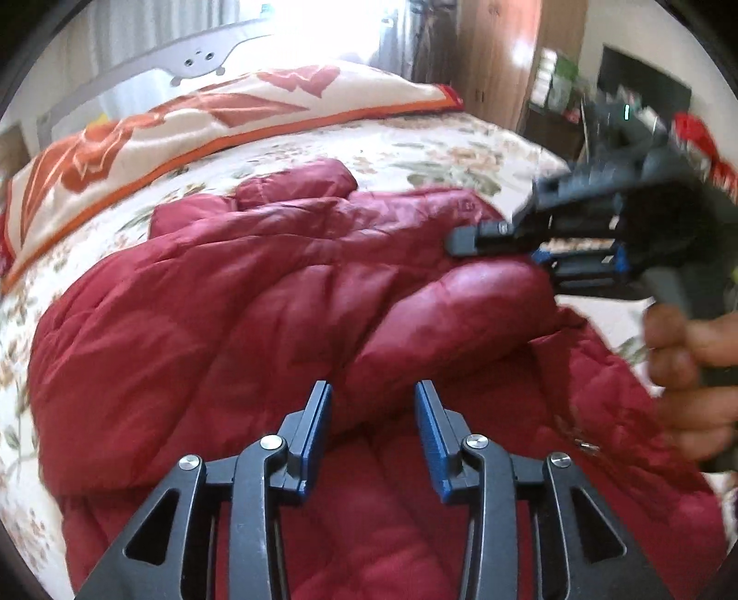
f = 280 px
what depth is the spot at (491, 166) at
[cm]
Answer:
Looks like 45.5 centimetres.
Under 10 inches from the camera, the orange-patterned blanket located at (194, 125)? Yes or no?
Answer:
no
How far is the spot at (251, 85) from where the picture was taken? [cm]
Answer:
47.8 centimetres or so.
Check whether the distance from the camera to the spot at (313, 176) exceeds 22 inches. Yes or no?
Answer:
no
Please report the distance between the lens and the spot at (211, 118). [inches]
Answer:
The spot at (211, 118) sits about 17.4 inches away.
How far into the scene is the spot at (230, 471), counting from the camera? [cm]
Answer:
Around 6.6 centimetres.
